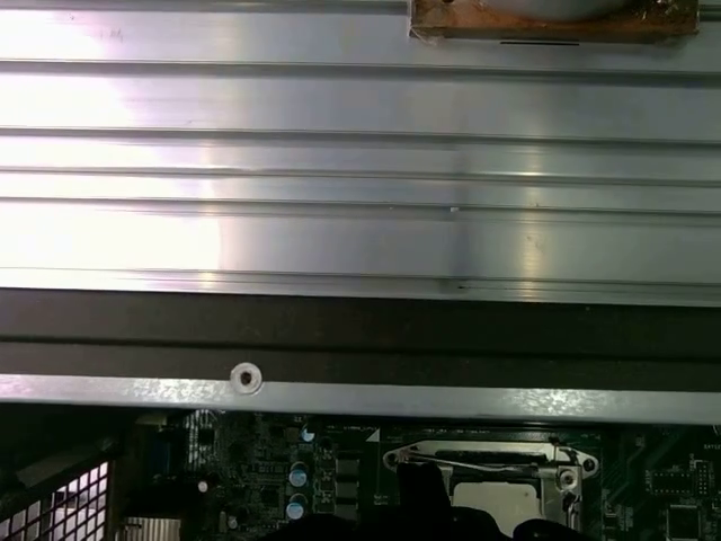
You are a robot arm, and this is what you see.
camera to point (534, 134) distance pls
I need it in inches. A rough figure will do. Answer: 10 inches
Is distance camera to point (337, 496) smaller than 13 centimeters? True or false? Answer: false
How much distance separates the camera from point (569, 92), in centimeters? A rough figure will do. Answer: 25 centimeters
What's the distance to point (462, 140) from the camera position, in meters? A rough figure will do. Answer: 0.25 meters
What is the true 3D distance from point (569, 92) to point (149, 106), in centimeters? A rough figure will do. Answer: 24 centimeters
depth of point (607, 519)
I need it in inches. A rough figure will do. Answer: 8 inches
